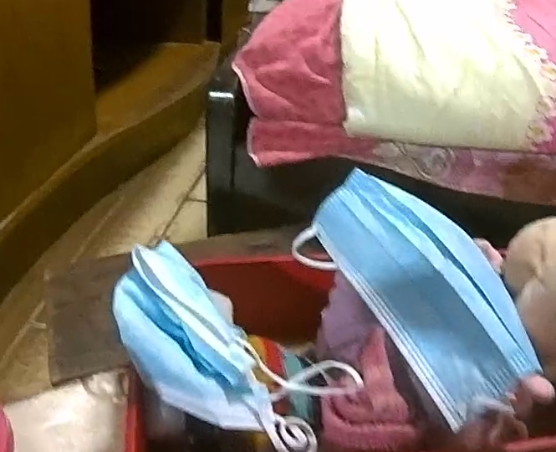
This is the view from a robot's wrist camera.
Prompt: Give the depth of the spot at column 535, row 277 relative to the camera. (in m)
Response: 0.359 metres or so.

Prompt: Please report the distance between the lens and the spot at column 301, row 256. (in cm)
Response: 41.1 centimetres or so.

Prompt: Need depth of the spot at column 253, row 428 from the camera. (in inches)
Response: The spot at column 253, row 428 sits about 11.8 inches away.

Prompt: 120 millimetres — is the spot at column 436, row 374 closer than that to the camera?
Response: nope

